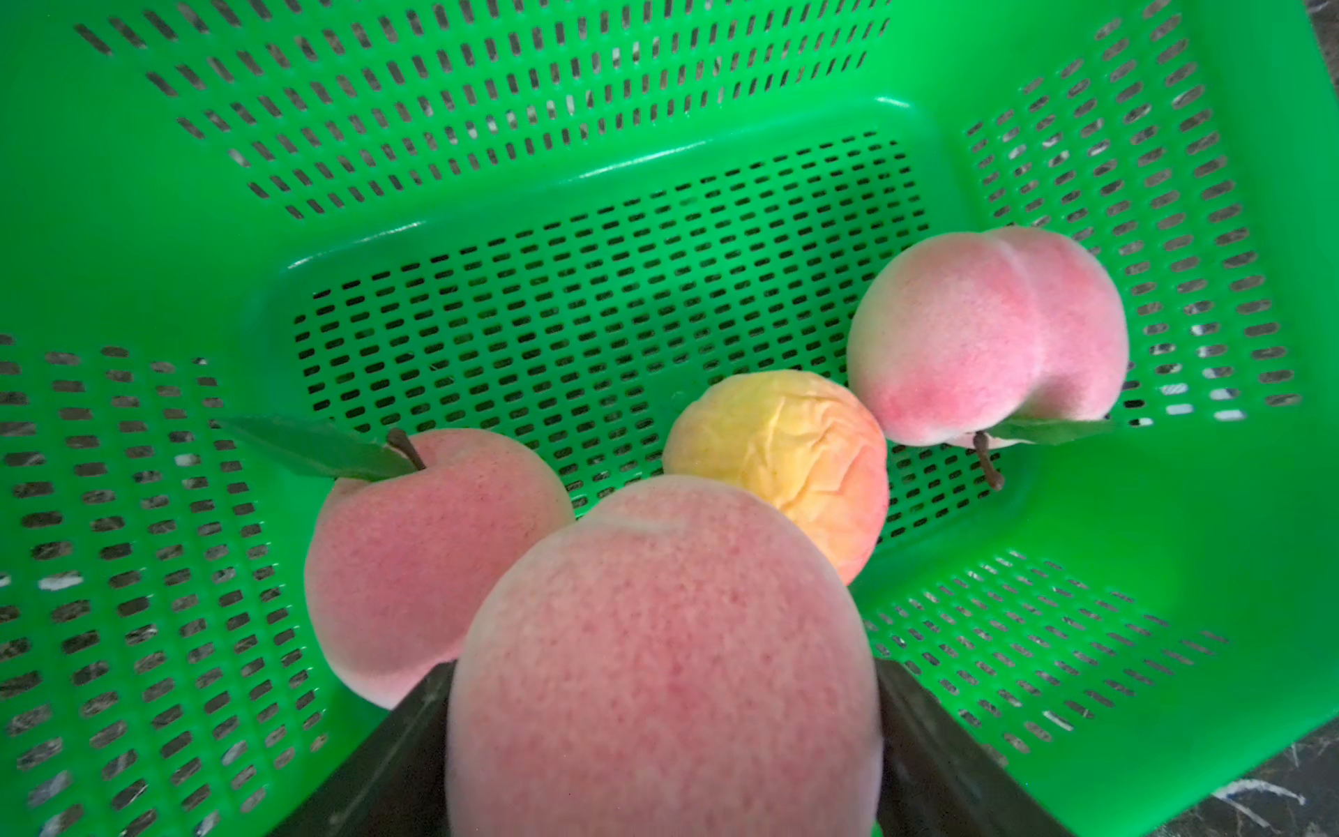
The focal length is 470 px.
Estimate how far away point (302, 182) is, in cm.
15.8
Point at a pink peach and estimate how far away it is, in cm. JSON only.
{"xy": [662, 653], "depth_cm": 7.0}
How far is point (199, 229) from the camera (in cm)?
15.2
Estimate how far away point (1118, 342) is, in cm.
14.4
